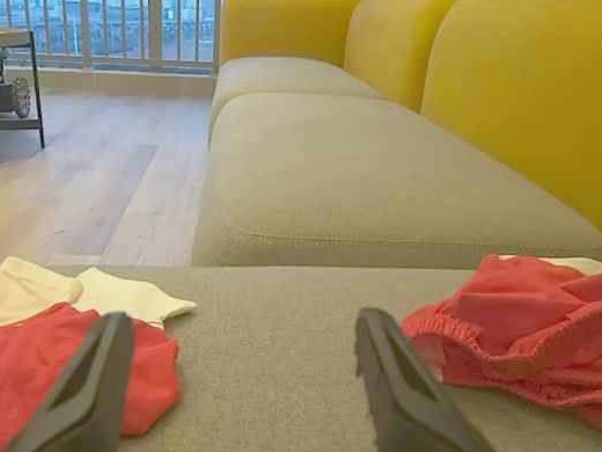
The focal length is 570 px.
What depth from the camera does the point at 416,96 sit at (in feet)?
6.055

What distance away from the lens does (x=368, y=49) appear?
239.2cm

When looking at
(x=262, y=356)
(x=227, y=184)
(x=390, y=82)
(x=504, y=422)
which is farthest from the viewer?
(x=390, y=82)

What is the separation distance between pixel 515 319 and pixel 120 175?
1.862 meters

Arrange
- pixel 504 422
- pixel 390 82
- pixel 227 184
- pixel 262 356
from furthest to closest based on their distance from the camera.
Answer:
pixel 390 82 → pixel 227 184 → pixel 262 356 → pixel 504 422

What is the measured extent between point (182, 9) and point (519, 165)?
10.641 feet

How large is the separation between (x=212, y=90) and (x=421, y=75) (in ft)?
7.340

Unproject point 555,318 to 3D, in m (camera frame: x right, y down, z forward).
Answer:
(0.156, 0.057, 0.362)

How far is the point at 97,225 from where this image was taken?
1565 millimetres

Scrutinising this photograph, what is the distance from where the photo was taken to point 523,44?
119.1cm

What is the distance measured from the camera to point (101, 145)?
2431 mm

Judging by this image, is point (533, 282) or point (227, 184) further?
point (227, 184)

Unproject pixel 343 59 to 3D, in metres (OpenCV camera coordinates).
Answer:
(0.201, -0.806, 2.880)

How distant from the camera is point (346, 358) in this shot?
1.241ft

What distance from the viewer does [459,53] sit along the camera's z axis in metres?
1.503

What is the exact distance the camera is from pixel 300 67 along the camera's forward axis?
2394mm

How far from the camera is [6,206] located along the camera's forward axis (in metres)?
1.646

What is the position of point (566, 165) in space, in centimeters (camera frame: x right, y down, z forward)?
(43.2, -9.7, 98.3)

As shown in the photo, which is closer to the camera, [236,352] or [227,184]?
[236,352]

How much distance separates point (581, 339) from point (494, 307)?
50 mm

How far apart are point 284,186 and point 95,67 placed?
11.565ft

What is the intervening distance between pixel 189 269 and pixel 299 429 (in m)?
0.236

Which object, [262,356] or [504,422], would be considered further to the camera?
[262,356]
